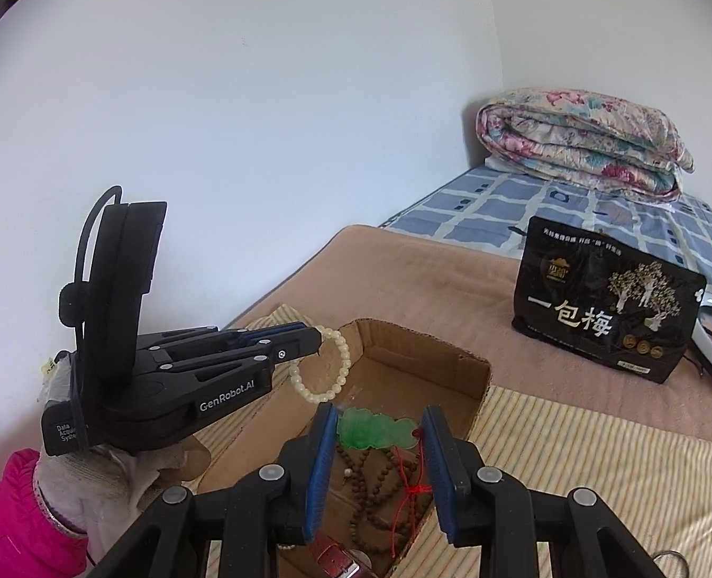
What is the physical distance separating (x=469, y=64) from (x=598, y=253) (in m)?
0.99

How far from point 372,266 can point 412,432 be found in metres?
0.46

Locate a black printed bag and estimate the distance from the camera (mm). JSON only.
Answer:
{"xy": [605, 314], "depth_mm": 292}

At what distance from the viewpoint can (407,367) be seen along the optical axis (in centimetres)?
35.2

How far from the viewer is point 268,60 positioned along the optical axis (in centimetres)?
43.0

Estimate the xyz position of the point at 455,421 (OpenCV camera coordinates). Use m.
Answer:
(0.098, 0.130, 0.292)

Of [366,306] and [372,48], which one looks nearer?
[366,306]

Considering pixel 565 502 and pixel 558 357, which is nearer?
pixel 565 502

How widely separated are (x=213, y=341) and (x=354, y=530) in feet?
0.63

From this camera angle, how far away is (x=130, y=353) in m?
0.11

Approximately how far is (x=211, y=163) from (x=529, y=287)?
0.47 metres

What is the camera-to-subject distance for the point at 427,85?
2.502 ft

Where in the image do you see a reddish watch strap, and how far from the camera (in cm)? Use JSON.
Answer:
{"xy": [338, 562], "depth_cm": 15.9}

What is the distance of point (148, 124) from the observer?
332 millimetres

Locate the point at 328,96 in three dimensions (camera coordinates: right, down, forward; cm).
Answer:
(-5.6, -37.2, 54.7)

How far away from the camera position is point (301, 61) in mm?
474

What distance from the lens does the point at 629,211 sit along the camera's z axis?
66.9cm

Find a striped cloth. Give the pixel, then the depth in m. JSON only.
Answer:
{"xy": [574, 467], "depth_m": 0.219}

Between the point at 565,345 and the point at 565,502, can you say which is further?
the point at 565,345

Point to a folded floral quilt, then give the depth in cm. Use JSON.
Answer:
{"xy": [584, 139], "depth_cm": 74.7}

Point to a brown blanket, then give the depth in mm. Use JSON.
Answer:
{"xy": [426, 277], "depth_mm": 516}

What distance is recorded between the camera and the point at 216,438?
0.33m

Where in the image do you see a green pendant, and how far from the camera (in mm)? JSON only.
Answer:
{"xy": [375, 428], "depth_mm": 115}
